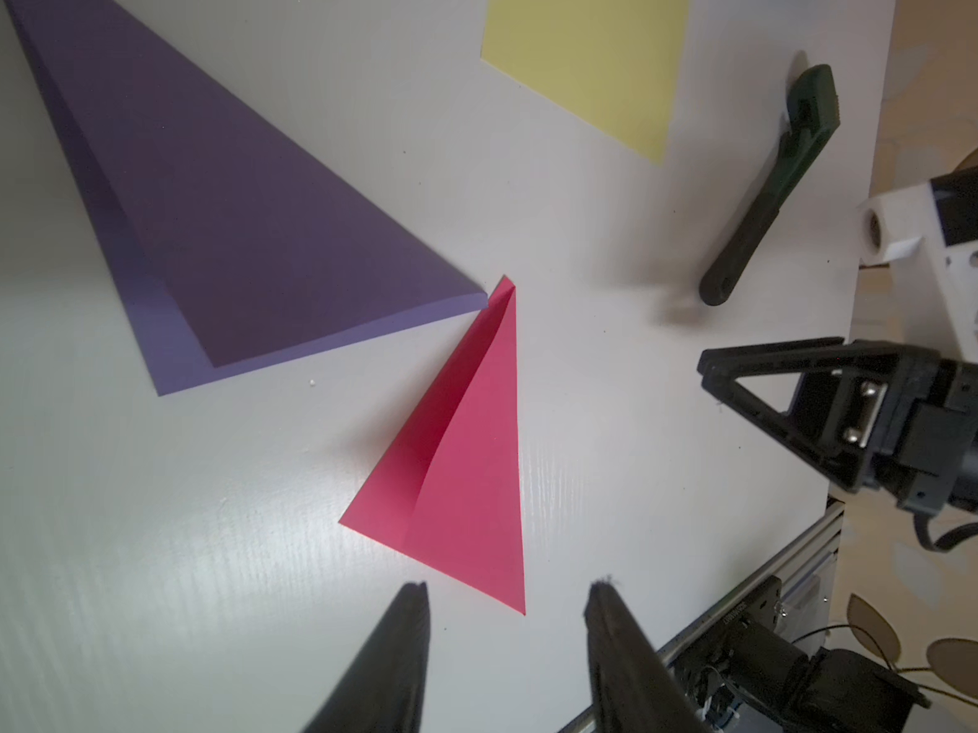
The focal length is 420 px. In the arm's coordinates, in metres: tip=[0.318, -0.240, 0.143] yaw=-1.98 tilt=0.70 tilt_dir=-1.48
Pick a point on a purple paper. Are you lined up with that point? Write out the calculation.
Purple paper: pixel (160, 132)
Where the gripper would land, going straight down: (350, 449)
Offset right in the picture ≈ -0.056 m
Offset up in the picture ≈ 0.117 m
Picture right, in the arm's axes = (cos(yaw), sin(yaw)) = (cos(-1.98), sin(-1.98)) = (-0.398, -0.917)
Picture up, in the arm's axes = (-sin(yaw), cos(yaw)) = (0.917, -0.398)
Move = offset right * picture right + offset up * picture up = -0.056 * (-0.398, -0.917) + 0.117 * (0.917, -0.398) = (0.130, 0.005) m
New position = tip + move = (0.318, -0.240) + (0.130, 0.005) = (0.448, -0.235) m
Length of the move = sqrt(0.130^2 + 0.005^2) = 0.130 m
Lined up (within 0.02 m)? 0.130 >= 0.02, so no
